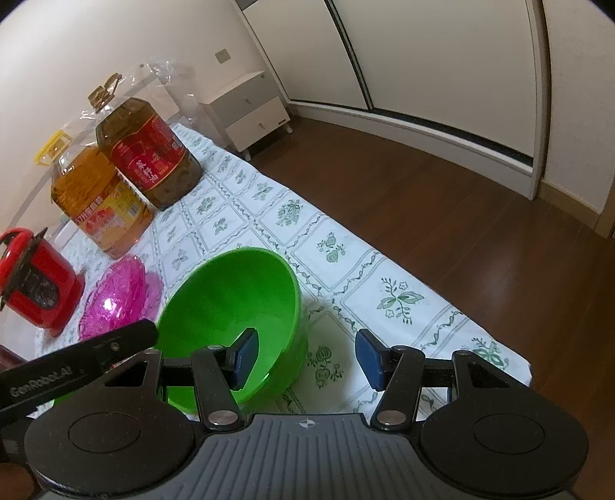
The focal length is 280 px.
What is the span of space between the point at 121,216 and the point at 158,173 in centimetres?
13.5

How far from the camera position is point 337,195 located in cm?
122.7

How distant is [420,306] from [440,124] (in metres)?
1.126

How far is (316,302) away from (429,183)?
3.208ft

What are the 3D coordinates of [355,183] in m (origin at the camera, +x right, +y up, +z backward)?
(0.217, 0.364, -1.229)

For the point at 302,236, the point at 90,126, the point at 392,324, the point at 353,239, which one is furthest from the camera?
the point at 90,126

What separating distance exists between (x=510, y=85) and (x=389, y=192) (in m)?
0.661

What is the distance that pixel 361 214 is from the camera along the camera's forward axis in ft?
3.630

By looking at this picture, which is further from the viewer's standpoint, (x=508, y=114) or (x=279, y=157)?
(x=279, y=157)

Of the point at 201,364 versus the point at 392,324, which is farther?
the point at 392,324

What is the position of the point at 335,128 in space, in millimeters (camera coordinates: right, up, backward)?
(178, 834, -1603)

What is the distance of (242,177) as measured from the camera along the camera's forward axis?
52.7cm

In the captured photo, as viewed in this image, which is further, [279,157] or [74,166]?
[279,157]

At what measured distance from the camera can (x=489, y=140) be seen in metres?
0.864

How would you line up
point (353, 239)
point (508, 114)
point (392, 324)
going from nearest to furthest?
point (392, 324)
point (353, 239)
point (508, 114)

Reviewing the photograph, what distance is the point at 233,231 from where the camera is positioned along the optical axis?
42.6cm

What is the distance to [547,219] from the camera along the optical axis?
2.410 feet

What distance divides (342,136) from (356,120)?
0.438ft

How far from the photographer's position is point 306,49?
4.217ft

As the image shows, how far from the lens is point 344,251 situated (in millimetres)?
307

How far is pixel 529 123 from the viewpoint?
645mm

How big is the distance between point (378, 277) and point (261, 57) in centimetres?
210.1

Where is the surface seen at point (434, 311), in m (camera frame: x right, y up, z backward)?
(0.106, -0.039, -0.220)
